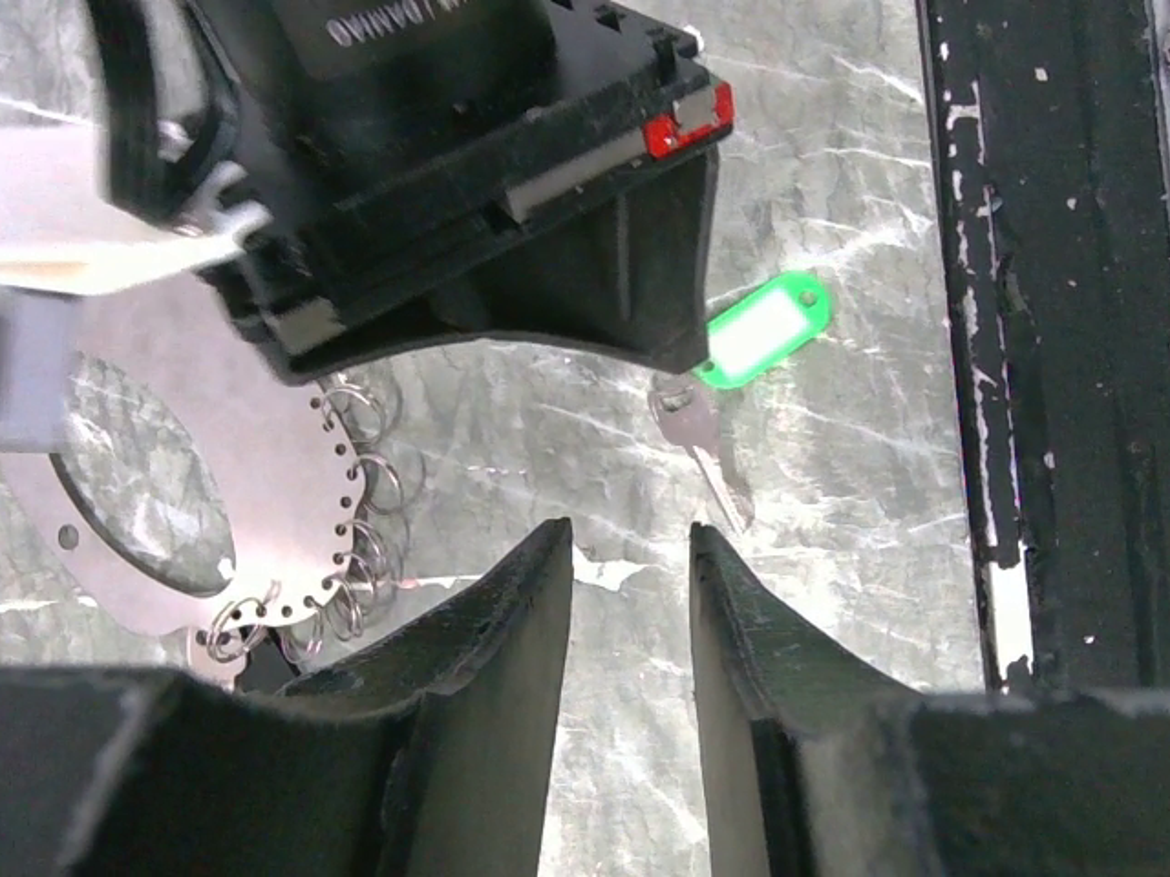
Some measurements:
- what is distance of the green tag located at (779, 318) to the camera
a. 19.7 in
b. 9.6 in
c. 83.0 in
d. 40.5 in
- b
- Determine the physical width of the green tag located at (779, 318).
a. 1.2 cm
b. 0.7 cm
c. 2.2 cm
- c
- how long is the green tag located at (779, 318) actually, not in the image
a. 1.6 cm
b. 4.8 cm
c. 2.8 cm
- b
